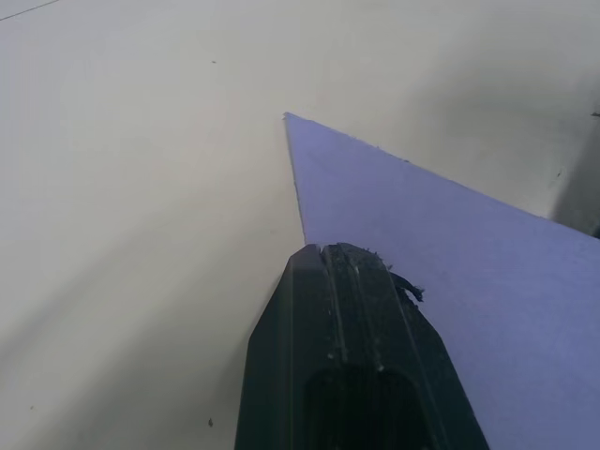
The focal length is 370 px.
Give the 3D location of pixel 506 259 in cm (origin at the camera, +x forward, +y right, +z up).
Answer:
(10.2, 5.8, -1.0)

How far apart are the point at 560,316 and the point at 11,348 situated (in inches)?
5.23

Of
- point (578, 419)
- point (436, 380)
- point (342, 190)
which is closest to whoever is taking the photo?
point (436, 380)

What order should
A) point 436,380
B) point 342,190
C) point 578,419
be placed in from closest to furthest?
point 436,380
point 578,419
point 342,190

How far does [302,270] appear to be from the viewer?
7.1 cm

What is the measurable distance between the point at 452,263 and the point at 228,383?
65mm

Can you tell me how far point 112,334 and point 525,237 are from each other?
114mm

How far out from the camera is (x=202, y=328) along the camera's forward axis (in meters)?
0.09

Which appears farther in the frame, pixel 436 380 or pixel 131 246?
pixel 131 246

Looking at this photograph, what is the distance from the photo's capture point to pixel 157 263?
0.315 feet

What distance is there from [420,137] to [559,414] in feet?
0.30

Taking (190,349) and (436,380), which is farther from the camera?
(190,349)

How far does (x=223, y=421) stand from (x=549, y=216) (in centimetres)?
11.4

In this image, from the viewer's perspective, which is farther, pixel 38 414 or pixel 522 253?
pixel 522 253

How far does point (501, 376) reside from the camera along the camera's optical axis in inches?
3.32

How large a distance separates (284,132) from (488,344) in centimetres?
9.0

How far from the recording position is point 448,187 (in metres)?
0.12

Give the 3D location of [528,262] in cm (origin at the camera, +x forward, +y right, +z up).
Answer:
(10.2, 6.4, -1.1)

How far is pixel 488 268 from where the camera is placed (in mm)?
100

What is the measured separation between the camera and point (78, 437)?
0.242 feet

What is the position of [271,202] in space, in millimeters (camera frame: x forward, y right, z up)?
(111, -9, 6)

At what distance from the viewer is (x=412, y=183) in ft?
0.38

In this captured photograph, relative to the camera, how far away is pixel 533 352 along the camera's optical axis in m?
0.09
